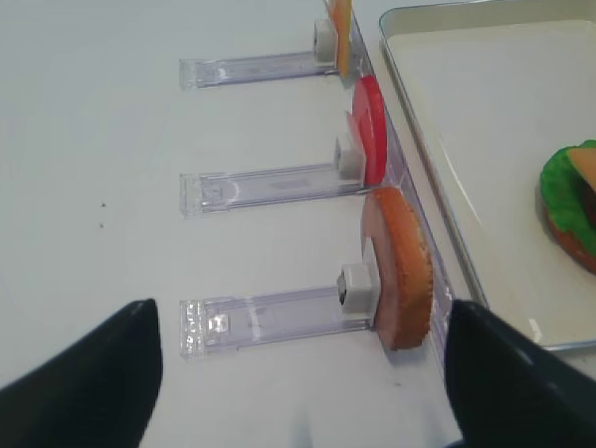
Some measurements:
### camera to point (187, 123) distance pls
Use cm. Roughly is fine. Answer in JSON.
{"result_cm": 44}

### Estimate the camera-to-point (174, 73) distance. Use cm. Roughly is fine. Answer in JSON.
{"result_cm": 48}

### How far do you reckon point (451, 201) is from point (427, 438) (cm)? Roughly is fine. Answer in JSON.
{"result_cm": 18}

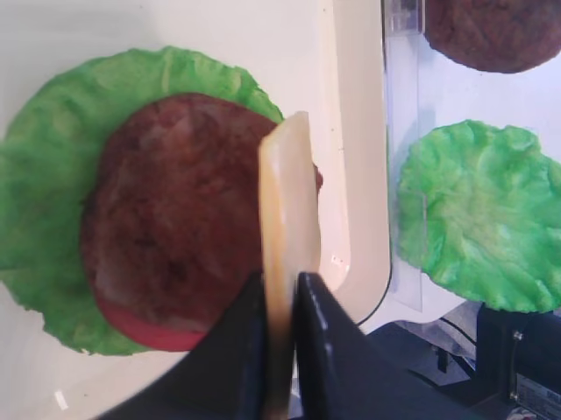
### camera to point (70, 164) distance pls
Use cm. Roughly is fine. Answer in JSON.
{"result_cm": 15}

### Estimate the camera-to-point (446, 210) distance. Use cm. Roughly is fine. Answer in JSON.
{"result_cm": 27}

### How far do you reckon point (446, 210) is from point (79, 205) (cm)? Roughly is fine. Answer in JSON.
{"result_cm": 21}

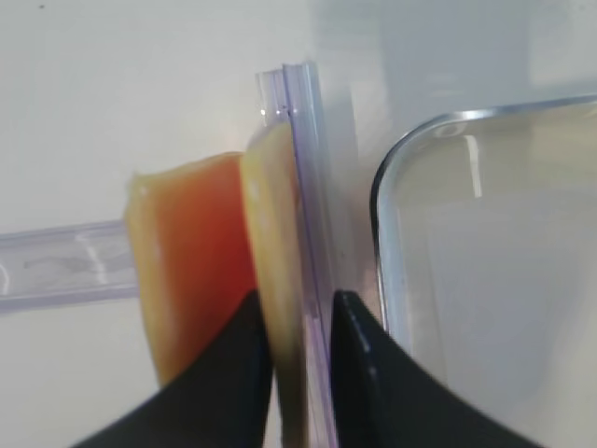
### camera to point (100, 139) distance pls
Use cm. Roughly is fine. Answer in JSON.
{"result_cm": 18}

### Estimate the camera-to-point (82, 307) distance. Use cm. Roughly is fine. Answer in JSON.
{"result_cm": 21}

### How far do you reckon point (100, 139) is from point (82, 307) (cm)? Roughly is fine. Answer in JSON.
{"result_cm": 8}

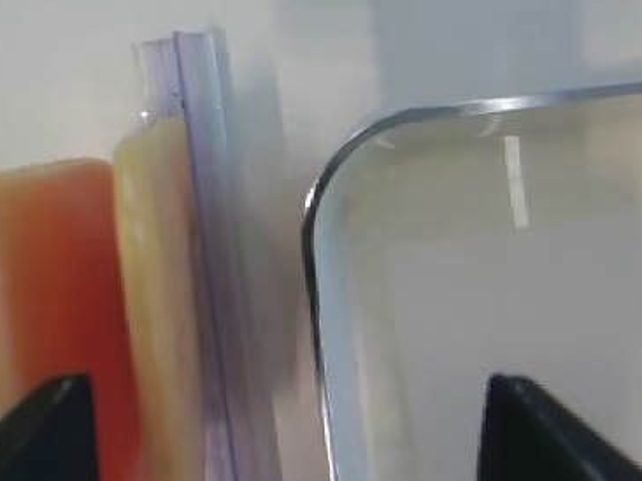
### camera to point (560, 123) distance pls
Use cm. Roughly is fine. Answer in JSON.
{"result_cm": 22}

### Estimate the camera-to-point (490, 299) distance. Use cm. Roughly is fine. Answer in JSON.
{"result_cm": 23}

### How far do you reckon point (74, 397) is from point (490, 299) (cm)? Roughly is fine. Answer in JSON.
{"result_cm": 14}

